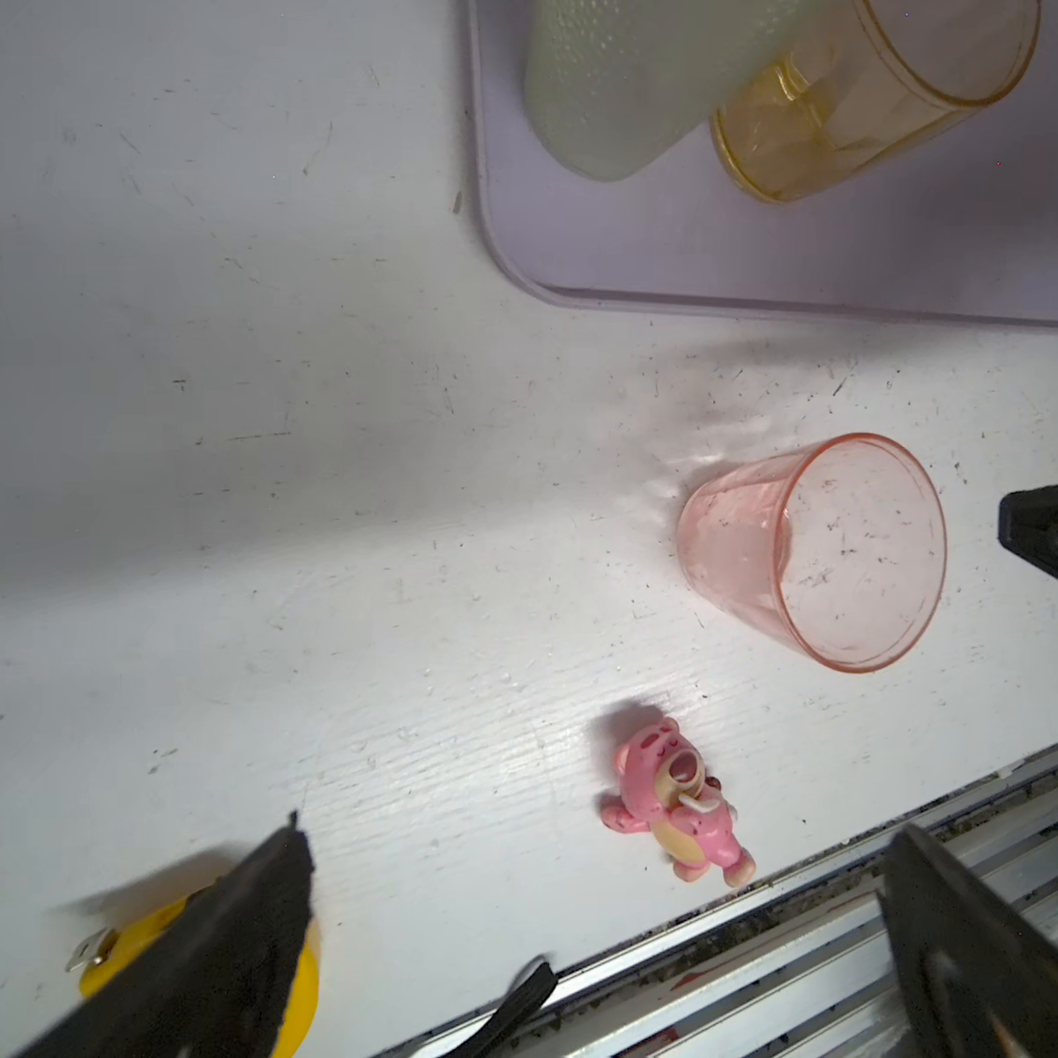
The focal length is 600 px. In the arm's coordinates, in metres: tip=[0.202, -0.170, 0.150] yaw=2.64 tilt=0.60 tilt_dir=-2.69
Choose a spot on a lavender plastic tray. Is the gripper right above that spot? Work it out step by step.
Lavender plastic tray: pixel (982, 229)
Spot straight below the gripper: (453, 664)
Error right in the image ≈ 0.277 m
Error up in the image ≈ 0.194 m
Image right, in the arm's axes = (cos(yaw), sin(yaw)) = (cos(2.64), sin(2.64)) = (-0.877, 0.481)
Image up, in the arm's axes = (-sin(yaw), cos(yaw)) = (-0.481, -0.877)
Move = error right × image right + error up × image up = 0.277 × (-0.877, 0.481) + 0.194 × (-0.481, -0.877) = (-0.336, -0.037) m
Target = tip + move = (0.202, -0.170) + (-0.336, -0.037) = (-0.134, -0.207) m
Length of the move = √((-0.336)² + (-0.037)²) = 0.338 m
Lined up (within 0.02 m)? 0.338 ≥ 0.02, so no
